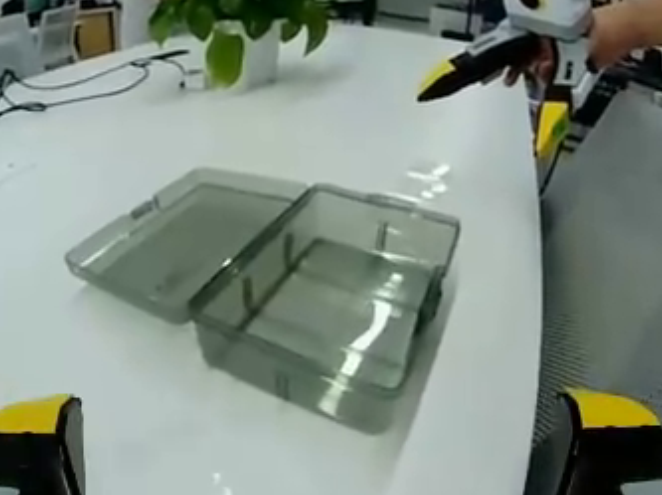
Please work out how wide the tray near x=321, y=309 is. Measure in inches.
4.9 in.

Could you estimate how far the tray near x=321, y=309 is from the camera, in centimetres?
27.2 cm.

